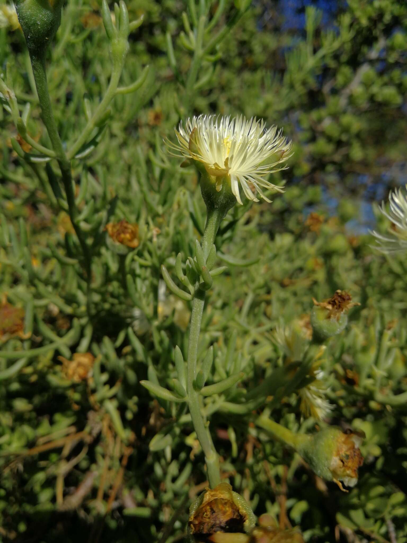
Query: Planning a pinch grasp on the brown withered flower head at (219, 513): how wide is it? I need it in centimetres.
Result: 1.5cm
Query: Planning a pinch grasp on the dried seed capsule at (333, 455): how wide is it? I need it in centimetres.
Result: 1.4cm
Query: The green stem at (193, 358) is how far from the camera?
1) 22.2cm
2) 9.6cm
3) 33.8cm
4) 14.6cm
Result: 4) 14.6cm
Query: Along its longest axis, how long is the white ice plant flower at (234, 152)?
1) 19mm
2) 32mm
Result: 2) 32mm
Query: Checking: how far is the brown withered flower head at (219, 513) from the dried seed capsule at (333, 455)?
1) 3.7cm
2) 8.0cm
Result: 1) 3.7cm
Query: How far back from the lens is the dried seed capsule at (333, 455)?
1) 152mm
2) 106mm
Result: 1) 152mm
